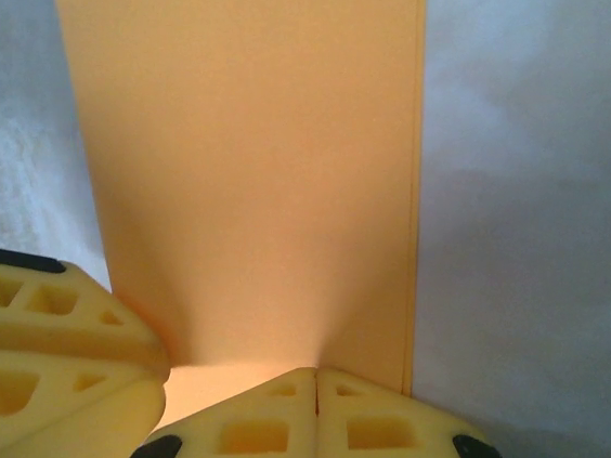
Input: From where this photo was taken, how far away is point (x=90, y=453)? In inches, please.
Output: 3.3
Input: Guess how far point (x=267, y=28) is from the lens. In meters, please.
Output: 0.077
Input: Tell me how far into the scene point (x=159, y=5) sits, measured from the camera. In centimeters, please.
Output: 9.2
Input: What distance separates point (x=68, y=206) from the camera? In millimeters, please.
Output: 187
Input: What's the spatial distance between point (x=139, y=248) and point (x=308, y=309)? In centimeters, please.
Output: 5.6
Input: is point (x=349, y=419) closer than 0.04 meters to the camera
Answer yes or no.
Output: no
